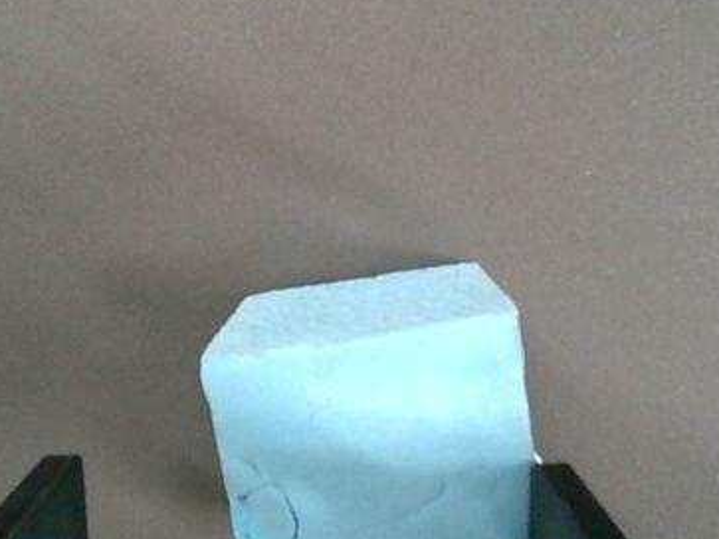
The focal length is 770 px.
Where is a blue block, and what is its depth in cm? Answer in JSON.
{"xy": [367, 397], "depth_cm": 13.8}
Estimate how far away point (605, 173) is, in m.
0.188
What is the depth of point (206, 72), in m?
0.189
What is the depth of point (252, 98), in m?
0.189
